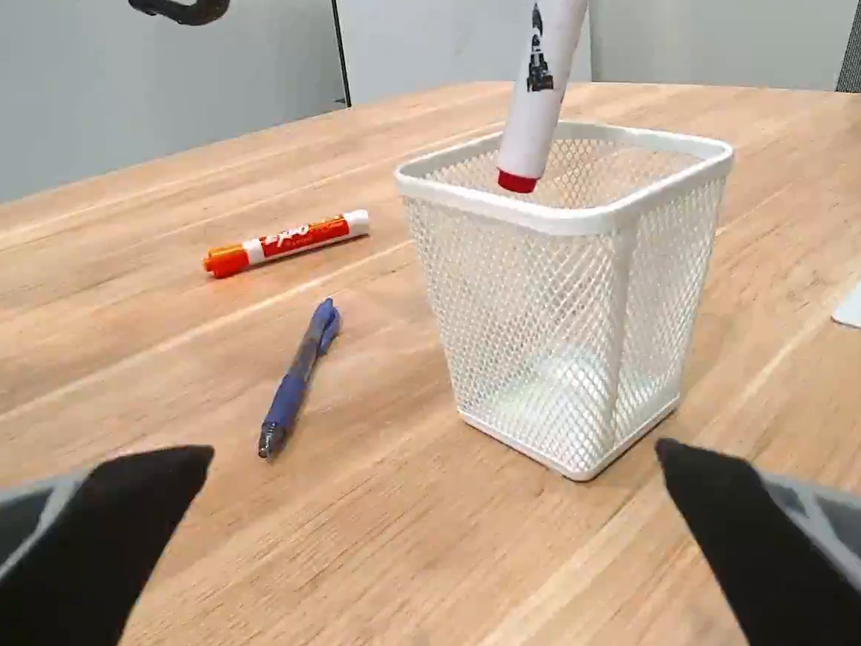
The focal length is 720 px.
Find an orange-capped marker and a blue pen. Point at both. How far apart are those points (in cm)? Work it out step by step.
Orange-capped marker: pixel (287, 242), depth: about 50.1 cm
Blue pen: pixel (302, 374), depth: about 34.2 cm
Gap in the image plane: about 7.8 cm
Depth gap = 50.1 - 34.2 = 15.9 cm
Total distance = sqrt(gap in the image plane^2 + depth gap^2) = sqrt(7.8^2 + 15.9^2) = 17.7 cm
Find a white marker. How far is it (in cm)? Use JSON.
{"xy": [561, 18], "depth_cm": 23.7}
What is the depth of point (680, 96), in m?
0.894
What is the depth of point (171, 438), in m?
0.317
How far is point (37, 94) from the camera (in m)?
1.842
